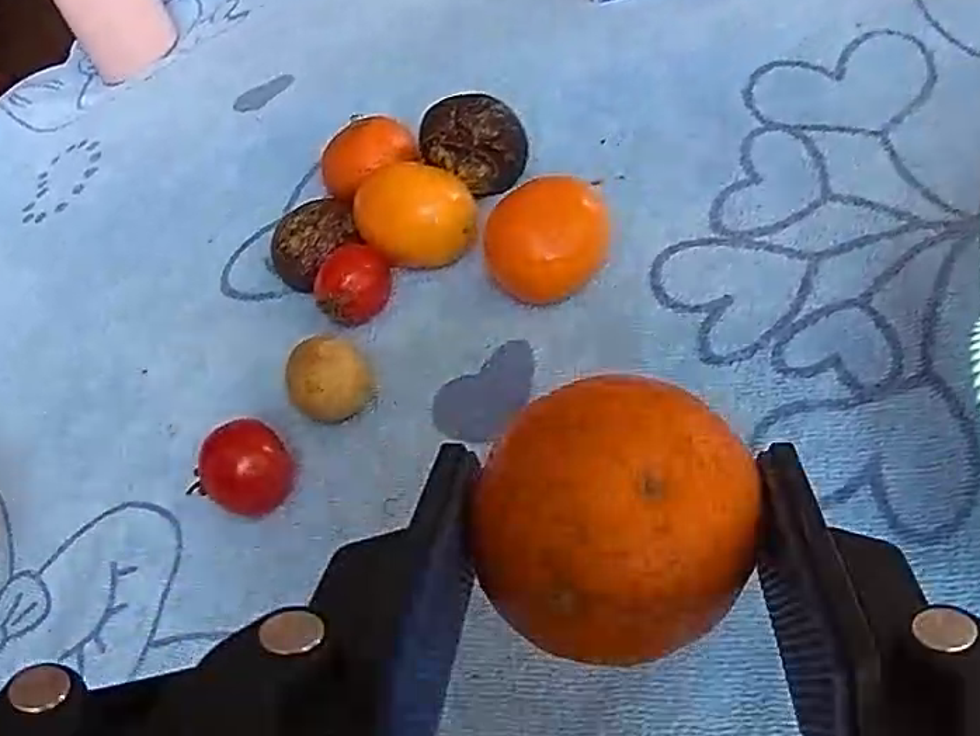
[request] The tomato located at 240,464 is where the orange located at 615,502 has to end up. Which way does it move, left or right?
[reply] Left
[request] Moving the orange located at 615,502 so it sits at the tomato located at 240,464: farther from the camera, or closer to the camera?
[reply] Farther
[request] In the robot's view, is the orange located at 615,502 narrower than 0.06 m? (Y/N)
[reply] Y
